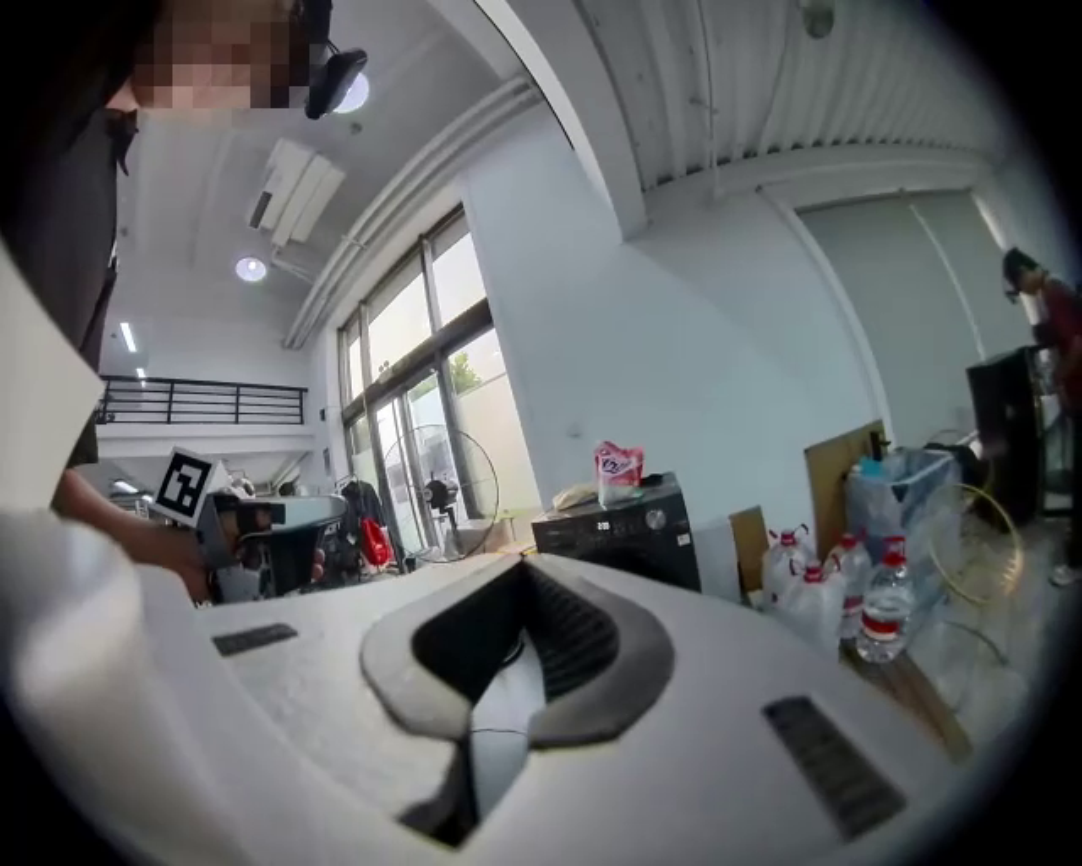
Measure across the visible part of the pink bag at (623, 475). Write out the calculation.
True span ≈ 17.9 cm
Edges: (595, 475), (641, 475)
Span in the image = 641 - 595 = 46 px
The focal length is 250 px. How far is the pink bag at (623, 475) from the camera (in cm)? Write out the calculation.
Distance from the camera = focal length × true span / span in the image = 250 × 17.9 / 46 = 97.3 cm
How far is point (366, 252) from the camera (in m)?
3.055
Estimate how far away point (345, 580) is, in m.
2.753
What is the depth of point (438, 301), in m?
2.800
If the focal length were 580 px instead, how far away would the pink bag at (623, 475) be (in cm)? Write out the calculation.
Distance from the camera = focal length × true span / span in the image = 580 × 17.9 / 46 = 225.7 cm
